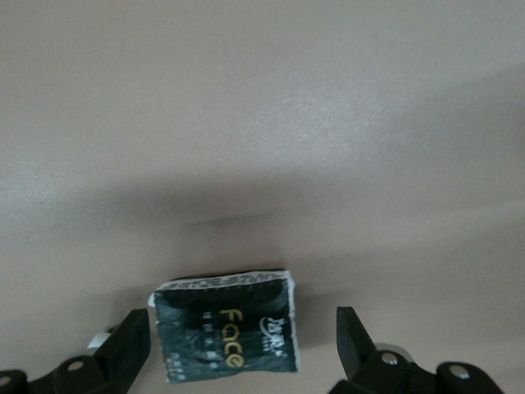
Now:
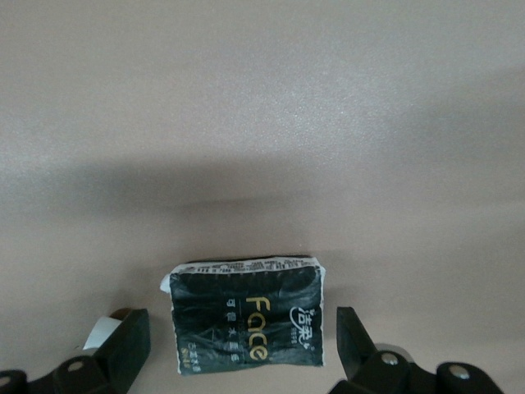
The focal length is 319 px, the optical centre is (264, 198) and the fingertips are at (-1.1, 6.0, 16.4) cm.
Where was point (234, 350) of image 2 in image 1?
[212, 358]
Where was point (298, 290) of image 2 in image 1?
[267, 301]
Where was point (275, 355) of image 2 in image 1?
[250, 363]
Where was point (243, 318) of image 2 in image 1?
[218, 328]
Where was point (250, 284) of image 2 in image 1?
[224, 297]
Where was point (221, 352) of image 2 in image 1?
[201, 361]
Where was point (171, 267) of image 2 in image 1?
[158, 284]
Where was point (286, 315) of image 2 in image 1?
[257, 325]
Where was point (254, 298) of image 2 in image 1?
[228, 310]
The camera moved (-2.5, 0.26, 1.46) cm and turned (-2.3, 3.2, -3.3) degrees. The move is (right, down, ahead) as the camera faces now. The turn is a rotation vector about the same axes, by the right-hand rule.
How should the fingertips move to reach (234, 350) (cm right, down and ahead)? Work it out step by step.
In image 1: (212, 358)
Lens distortion: small
Corrected for the turn = (212, 358) rotated by (2.3, -3.2, 3.3) degrees = (186, 340)
Parallax in x = 186 - 234 = -48 px
Pixels from centre = 186 - 264 = -78 px
Depth = (focal length × move right - pixels from centre × move ahead) / parallax = (319 × (-2.5) - (-78) × 1.46) / (-48) = (-797.5 - (-113.88)) / (-48) = -683.62 / (-48) = 14.2 cm
Right of the camera = (x - centre x) × depth / focal length = (234 - 264) × 14.2 / 319 = -1.3 cm
Down from the camera = (y - centre y) × depth / focal length = (350 - 198) × 14.2 / 319 = 6.8 cm
Offset = (right, down, depth) - fingertips = (-1.3, 6.8, 14.2) - (-1.1, 6.0, 16.4) = (-0.2, 0.8, -2.2) cm
Between the fingers? yes
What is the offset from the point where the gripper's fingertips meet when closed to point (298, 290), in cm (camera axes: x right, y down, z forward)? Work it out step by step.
In image 1: (267, 301)
Lens distortion: small
Corrected for the turn = (267, 301) rotated by (2.3, -3.2, 3.3) degrees = (244, 287)
Parallax in x = 244 - 298 = -54 px
Pixels from centre = 244 - 264 = -20 px
Depth = (focal length × move right - pixels from centre × move ahead) / parallax = (319 × (-2.5) - (-20) × 1.46) / (-54) = (-797.5 - (-29.2)) / (-54) = -768.3 / (-54) = 14.2 cm
Right of the camera = (x - centre x) × depth / focal length = (298 - 264) × 14.2 / 319 = 1.5 cm
Down from the camera = (y - centre y) × depth / focal length = (290 - 198) × 14.2 / 319 = 4.1 cm
Offset = (right, down, depth) - fingertips = (1.5, 4.1, 14.2) - (-1.1, 6.0, 16.4) = (2.6, -1.9, -2.2) cm
Between the fingers? no
